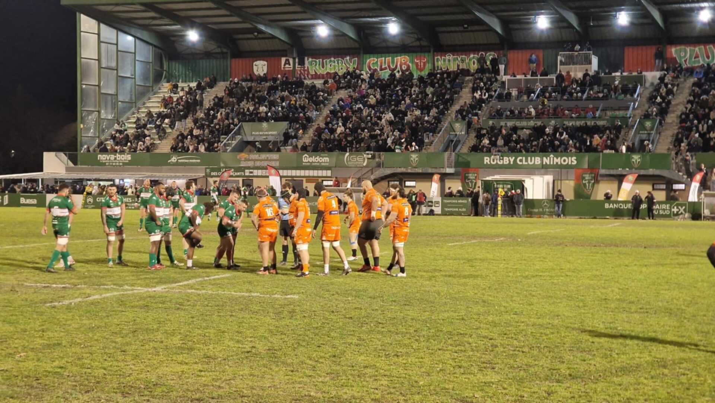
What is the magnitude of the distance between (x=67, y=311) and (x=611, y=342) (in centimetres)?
789

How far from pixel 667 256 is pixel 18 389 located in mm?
18040

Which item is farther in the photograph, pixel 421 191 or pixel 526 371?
pixel 421 191

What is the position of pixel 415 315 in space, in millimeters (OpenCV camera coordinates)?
(861, 1699, 11766)

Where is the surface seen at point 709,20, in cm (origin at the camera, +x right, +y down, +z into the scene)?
(2578, -1327, 5803)

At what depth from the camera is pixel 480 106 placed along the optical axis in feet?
185

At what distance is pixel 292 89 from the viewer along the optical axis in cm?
6481

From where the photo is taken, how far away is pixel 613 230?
33.8m

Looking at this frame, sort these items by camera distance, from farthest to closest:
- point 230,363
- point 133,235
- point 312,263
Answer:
point 133,235 → point 312,263 → point 230,363

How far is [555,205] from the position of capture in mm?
46656

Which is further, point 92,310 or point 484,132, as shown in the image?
point 484,132

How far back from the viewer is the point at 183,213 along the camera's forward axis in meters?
18.0

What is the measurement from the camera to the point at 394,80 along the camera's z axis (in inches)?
2454

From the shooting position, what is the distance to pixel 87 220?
38250mm

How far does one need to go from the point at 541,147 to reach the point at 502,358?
42207 millimetres

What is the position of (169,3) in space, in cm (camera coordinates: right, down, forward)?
(-1373, -1445, 5784)

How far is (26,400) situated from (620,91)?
53.0 metres

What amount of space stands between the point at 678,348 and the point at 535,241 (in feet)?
57.8

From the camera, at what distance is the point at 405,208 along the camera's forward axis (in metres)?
16.8

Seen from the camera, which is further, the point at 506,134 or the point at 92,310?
the point at 506,134

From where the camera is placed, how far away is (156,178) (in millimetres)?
56656

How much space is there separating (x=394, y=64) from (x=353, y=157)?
17.2 meters

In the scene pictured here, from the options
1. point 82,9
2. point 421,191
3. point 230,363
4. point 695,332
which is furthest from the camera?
point 82,9
